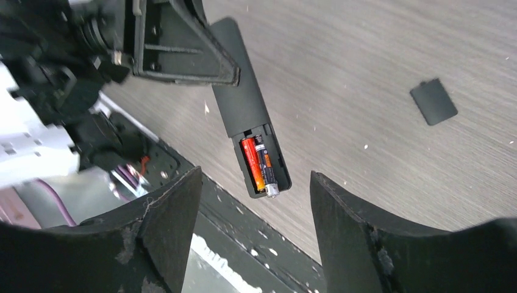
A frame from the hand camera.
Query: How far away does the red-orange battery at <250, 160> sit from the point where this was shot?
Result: approximately 0.217 m
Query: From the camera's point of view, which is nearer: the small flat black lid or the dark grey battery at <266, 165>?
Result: the dark grey battery
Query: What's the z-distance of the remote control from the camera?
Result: approximately 0.214 m
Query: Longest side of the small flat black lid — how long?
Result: approximately 0.061 m
